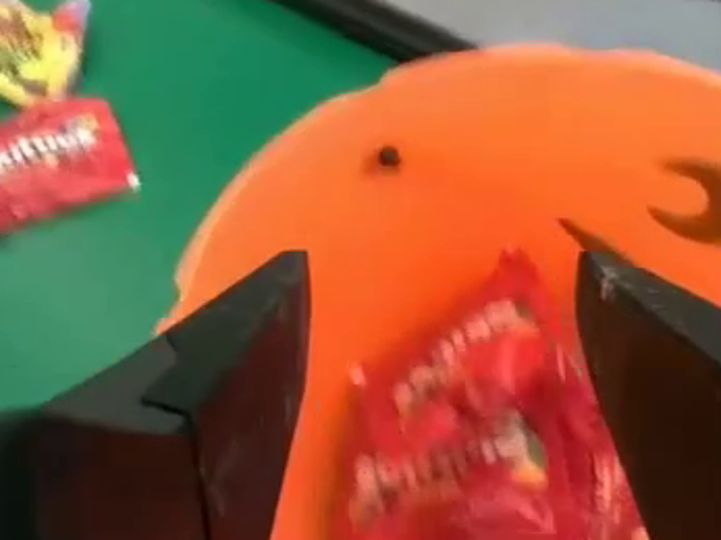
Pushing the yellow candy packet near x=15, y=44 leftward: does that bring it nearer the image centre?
no

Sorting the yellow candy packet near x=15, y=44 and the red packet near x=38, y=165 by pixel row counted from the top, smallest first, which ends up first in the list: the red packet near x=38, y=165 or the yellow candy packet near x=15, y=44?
the yellow candy packet

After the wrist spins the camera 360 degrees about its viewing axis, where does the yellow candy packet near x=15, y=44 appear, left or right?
left

